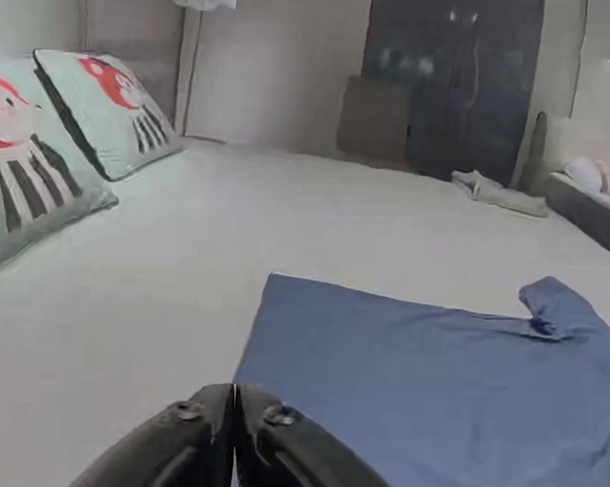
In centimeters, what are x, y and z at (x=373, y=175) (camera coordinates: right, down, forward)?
(23.5, -22.7, 130.3)

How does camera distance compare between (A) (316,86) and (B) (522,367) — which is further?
(A) (316,86)

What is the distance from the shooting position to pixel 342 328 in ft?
1.60

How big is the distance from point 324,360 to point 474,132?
118.39 inches

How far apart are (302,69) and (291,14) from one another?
42.5cm

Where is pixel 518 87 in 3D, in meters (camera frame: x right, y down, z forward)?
(1.770, -1.217, 2.745)

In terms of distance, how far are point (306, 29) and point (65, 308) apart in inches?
108.18

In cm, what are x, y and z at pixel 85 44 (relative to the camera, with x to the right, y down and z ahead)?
(-85.1, -79.7, 125.1)

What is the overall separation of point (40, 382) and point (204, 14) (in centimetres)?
292.4

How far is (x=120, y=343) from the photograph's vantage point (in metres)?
0.38

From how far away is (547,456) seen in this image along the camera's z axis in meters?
0.33

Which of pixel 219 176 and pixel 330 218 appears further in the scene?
pixel 219 176

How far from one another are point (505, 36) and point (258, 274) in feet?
10.17

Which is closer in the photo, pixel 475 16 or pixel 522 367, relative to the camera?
pixel 522 367

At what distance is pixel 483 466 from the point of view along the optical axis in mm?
316

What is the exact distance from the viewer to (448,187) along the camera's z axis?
135.3 centimetres

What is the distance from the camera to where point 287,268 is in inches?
24.13

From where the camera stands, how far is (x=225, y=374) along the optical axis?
1.245ft

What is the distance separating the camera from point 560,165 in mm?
2701

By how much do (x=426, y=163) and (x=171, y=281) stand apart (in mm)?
2862

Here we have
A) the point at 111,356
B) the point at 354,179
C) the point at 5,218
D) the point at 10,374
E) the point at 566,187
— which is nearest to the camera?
the point at 10,374

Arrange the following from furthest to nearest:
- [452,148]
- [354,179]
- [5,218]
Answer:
[452,148] > [354,179] > [5,218]

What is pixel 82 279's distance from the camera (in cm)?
47.0
